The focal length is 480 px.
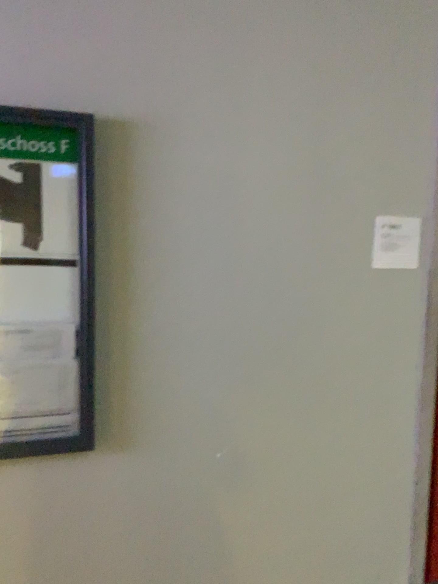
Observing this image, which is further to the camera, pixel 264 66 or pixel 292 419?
pixel 292 419

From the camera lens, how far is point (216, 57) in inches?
67.1

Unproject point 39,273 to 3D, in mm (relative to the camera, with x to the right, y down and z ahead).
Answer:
(-602, -40, 1601)

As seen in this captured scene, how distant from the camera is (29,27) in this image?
1530mm

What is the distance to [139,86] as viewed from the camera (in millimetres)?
1640

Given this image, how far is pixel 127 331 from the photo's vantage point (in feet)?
5.58

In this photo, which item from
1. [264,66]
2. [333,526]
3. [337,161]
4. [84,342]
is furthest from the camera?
[333,526]

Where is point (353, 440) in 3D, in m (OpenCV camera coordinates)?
(0.57, 0.65, 2.01)

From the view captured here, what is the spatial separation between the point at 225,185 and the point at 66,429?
104 centimetres

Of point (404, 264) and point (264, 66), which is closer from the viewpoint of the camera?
point (264, 66)

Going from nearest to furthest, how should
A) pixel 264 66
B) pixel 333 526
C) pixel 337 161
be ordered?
pixel 264 66 < pixel 337 161 < pixel 333 526

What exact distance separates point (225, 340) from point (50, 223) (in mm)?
754

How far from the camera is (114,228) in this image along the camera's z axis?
166cm

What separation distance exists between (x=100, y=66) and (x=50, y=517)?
157 centimetres

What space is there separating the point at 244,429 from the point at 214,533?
43 centimetres

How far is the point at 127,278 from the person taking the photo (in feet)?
5.53

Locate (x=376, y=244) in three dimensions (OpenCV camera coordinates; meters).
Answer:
(0.65, -0.17, 1.96)

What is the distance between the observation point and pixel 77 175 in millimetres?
1600

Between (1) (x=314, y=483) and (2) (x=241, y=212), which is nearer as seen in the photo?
(2) (x=241, y=212)

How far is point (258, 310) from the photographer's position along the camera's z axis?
184 cm

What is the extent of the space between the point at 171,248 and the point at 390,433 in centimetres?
124

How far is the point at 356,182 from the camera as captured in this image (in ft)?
6.27

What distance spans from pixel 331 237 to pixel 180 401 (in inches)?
34.2
